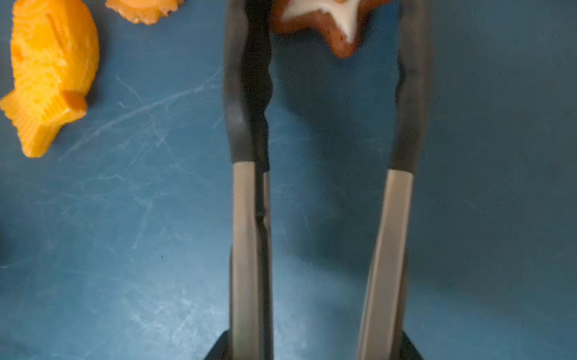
Give the depth of the fish cookie @ (53,63) relative to the camera. Answer: I'd say 12.2cm.
How far off is the spot at pixel (544,280) from whoever took this picture? Answer: The depth is 11.7cm.
How far away from the viewer does the spot at pixel (51,38) sit? Answer: It's about 12.1cm away.
How far is the spot at pixel (216,55) located from the fish cookie @ (53,63)? Answer: That's roughly 6.0cm.
At what distance from the camera does the spot at pixel (567,27) appear? Answer: Estimated at 11.0cm.
How far apart, point to point, are the spot at pixel (116,186) and the spot at pixel (201,317)? Answer: Just about 6.5cm.
How far off is the spot at pixel (216,55) from whoever took this picture? Answer: I'd estimate 13.0cm.
